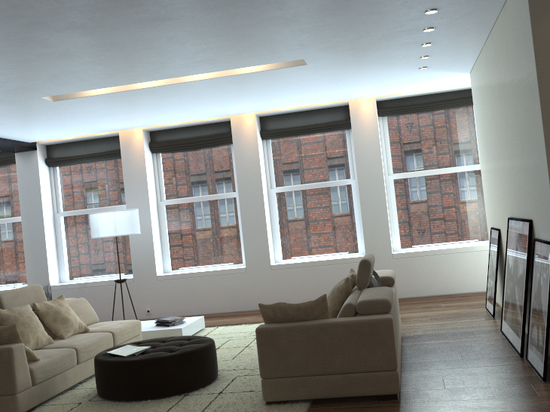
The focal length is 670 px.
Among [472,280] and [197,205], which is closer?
[472,280]

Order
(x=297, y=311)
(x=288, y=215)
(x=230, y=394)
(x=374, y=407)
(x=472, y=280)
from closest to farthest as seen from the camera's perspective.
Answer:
(x=374, y=407)
(x=297, y=311)
(x=230, y=394)
(x=472, y=280)
(x=288, y=215)

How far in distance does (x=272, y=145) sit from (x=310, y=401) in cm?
615

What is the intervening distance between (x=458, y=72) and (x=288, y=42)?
3.24 meters

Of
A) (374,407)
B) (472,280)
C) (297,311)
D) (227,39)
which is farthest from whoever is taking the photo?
(472,280)

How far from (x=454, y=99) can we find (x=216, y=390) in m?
6.29

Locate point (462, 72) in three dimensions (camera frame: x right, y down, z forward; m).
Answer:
(2.42, -1.73, 8.59)

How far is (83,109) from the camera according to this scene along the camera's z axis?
8.47m

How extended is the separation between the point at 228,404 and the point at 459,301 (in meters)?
4.84

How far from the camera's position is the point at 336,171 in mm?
10395

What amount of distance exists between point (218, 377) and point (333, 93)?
15.0 feet

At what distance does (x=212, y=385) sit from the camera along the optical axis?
5.69m

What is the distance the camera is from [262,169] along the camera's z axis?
10357 mm

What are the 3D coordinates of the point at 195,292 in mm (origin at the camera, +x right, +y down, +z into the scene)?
(-1237, 1348, 10443)

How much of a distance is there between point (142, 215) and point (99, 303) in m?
1.59

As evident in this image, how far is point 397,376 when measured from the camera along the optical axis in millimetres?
4717

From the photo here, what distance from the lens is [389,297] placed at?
16.8 ft

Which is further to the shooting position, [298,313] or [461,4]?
[461,4]

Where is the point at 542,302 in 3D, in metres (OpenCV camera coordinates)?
(2.01, 0.72, 4.98)

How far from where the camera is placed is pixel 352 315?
497 centimetres

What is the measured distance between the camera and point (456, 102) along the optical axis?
9.89 meters

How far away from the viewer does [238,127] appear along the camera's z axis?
10305 millimetres

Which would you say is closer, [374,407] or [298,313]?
[374,407]
